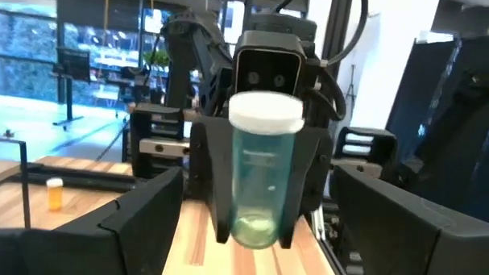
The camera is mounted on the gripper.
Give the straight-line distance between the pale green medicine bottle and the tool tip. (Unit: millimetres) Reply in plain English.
Distance is 39 millimeters.

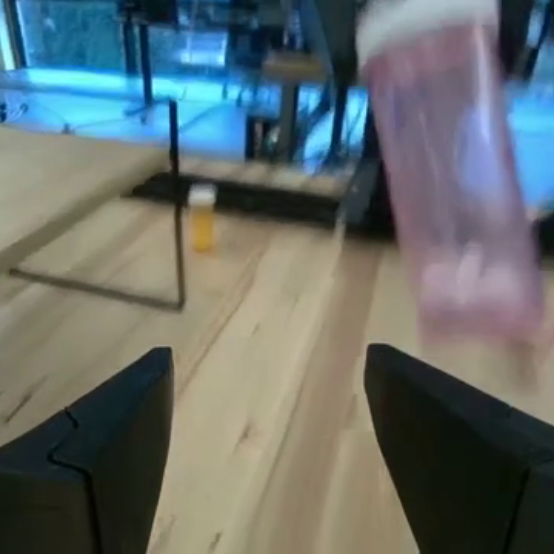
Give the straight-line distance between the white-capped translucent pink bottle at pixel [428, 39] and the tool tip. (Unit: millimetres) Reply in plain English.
Distance is 71 millimeters.

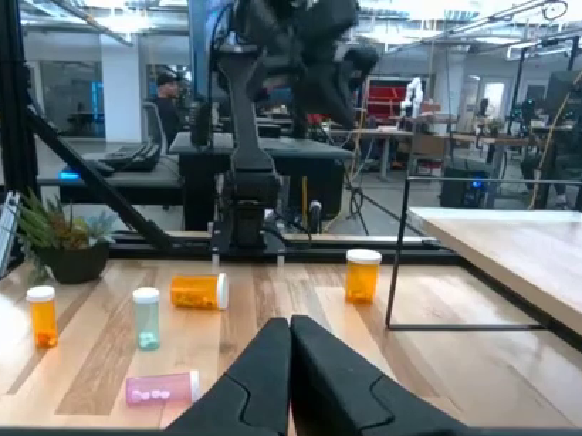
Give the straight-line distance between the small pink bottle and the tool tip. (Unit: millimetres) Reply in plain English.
Distance is 345 millimeters.

